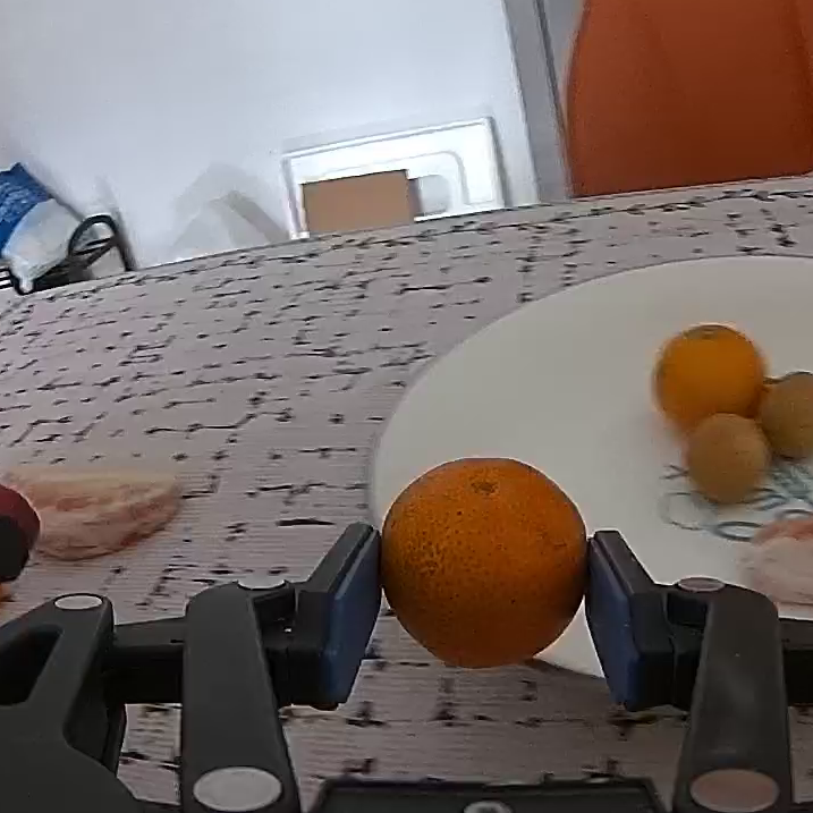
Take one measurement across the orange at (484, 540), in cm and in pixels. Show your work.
Real size ≈ 3.3 cm
Edges: (484, 458), (484, 668)
Apparent size = 668 − 458 = 210 px
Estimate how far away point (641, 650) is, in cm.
9.3
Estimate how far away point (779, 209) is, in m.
0.442
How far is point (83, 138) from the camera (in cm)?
179.6
